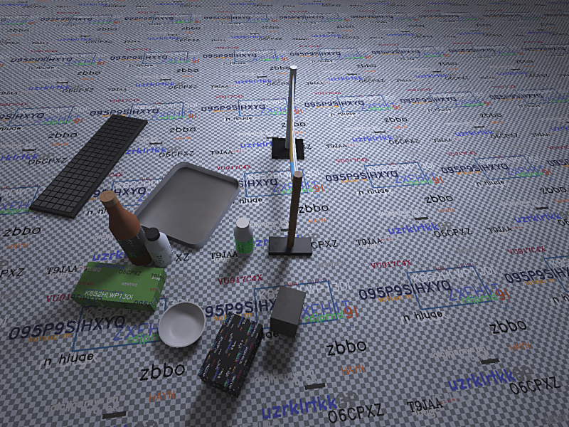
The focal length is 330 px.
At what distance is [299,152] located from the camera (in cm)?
107.2

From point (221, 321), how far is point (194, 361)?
0.098 metres

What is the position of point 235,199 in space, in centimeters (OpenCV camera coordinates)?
(-14.4, -4.0, 95.7)

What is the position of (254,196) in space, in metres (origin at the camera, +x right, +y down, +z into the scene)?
(-0.089, -0.049, 0.968)

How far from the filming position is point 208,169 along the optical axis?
1.029m

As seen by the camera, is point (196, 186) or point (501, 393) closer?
point (501, 393)

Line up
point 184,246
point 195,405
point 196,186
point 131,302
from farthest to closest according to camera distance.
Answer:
point 196,186
point 184,246
point 131,302
point 195,405

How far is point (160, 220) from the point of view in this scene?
89.6 cm

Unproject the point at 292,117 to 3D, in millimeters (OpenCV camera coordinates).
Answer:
(21, -247, 841)

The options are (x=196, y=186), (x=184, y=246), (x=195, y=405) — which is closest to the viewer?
(x=195, y=405)

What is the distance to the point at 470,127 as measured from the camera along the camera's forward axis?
1.223m

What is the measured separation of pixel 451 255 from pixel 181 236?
0.721 meters

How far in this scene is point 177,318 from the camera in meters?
0.735

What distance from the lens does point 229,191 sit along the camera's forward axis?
973mm

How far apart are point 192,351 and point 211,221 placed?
0.340m

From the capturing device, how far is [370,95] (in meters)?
1.322

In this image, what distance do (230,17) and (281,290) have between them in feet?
5.151

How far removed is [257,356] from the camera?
0.699m

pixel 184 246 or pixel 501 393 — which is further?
pixel 184 246

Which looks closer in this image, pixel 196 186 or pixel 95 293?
pixel 95 293

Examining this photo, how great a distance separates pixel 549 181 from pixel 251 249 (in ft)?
3.260

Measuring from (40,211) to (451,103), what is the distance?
4.805ft

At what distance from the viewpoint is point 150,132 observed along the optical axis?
112.1cm
